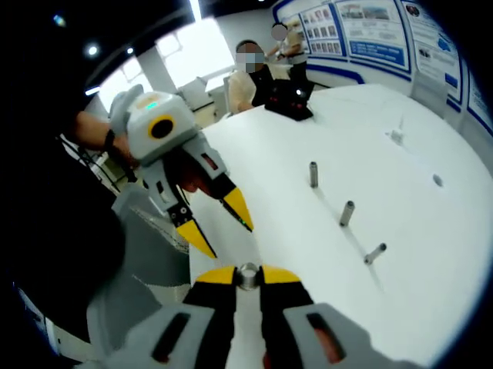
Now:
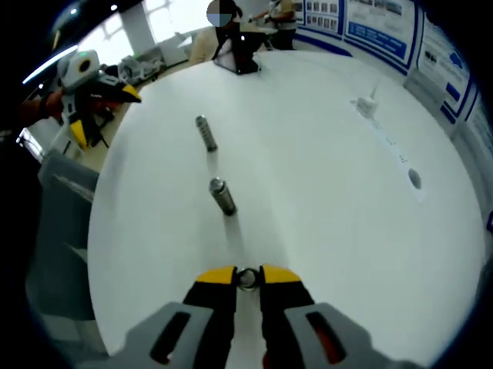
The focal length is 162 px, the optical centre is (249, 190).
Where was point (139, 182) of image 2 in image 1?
[255, 215]
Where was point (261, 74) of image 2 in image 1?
[315, 118]
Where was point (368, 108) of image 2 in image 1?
[400, 138]
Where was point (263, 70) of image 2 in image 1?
[315, 115]
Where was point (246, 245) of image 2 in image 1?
[359, 243]
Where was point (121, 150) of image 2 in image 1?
hidden
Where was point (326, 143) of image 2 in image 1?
[382, 171]
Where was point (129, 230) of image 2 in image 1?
[257, 254]
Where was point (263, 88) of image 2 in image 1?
[324, 132]
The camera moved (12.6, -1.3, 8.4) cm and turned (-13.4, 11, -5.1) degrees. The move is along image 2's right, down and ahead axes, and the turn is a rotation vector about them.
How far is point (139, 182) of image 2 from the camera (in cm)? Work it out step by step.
Same point in image 1: (255, 215)
Lens distortion: too large to triangulate
Estimated depth ~ 21.3 cm
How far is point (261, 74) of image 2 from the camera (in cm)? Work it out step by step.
Same point in image 1: (315, 118)
Lens distortion: too large to triangulate
Estimated depth ~ 35.0 cm
